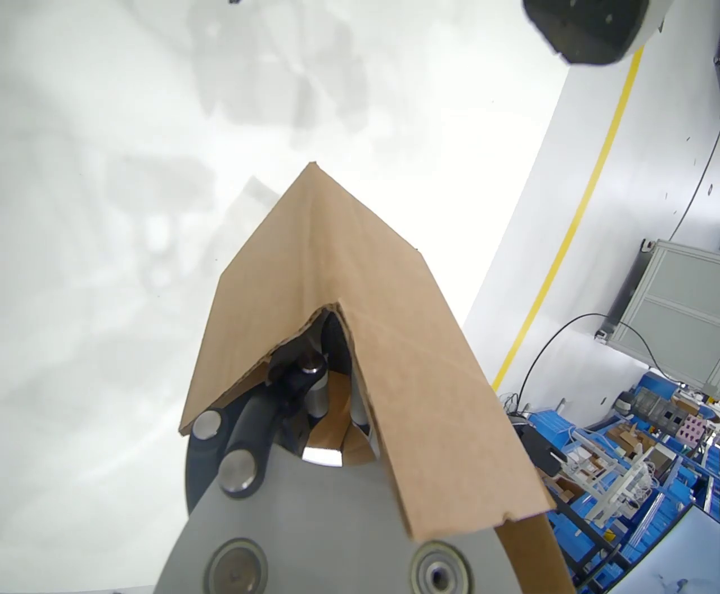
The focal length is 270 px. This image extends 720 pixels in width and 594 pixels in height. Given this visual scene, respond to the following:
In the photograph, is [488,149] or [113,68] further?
[488,149]

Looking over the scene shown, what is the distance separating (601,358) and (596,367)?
121mm

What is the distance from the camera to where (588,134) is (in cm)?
131.2

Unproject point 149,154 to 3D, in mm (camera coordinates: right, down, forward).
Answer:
(-141, -97, 192)

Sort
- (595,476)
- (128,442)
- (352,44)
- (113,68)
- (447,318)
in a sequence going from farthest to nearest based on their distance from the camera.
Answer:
1. (595,476)
2. (128,442)
3. (352,44)
4. (113,68)
5. (447,318)

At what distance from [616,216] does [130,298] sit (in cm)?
263.4

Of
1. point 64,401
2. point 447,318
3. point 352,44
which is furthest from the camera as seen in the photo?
point 64,401

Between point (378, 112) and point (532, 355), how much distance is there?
227.2 cm

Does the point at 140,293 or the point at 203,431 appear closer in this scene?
the point at 203,431

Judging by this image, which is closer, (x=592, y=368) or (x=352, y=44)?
(x=352, y=44)

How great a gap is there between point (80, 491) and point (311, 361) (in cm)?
38.5

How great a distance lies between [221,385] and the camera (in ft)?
0.257

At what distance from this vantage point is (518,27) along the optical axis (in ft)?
0.822

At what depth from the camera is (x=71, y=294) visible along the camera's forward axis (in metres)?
0.206

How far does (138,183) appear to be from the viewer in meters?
0.196

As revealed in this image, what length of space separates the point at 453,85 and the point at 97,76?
0.288m

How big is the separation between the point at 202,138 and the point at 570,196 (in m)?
1.885

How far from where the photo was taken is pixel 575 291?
1.836m

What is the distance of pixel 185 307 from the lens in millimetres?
241

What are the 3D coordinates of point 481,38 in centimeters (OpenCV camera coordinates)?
(13.5, -24.3, 24.2)

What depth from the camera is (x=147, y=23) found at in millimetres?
163

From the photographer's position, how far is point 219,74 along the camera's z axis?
7.42 inches

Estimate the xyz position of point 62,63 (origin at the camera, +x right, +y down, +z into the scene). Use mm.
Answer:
(-181, -145, 155)
